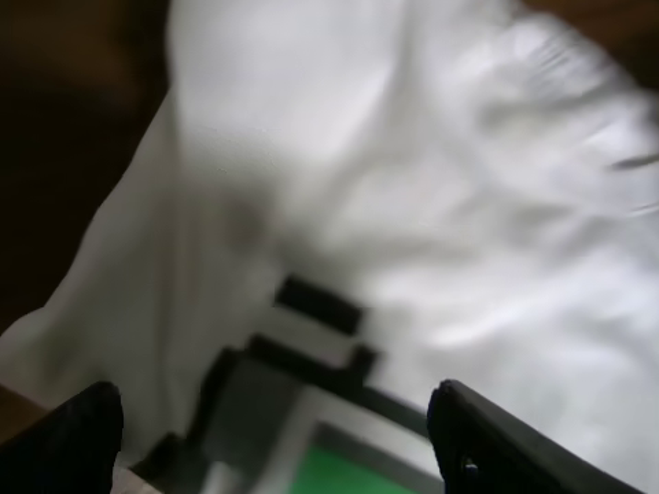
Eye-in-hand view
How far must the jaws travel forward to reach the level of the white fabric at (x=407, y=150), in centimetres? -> Around 9.1 cm to go.
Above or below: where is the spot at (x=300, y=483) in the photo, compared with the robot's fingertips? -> In the photo, the spot at (x=300, y=483) is below the robot's fingertips.
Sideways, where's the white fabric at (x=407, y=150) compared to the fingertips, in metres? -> I'd say 0.048 m to the right.
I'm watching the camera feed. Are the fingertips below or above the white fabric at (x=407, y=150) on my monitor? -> In the 2D image, the fingertips are below the white fabric at (x=407, y=150).
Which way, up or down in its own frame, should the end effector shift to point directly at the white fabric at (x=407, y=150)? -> You'd move up.
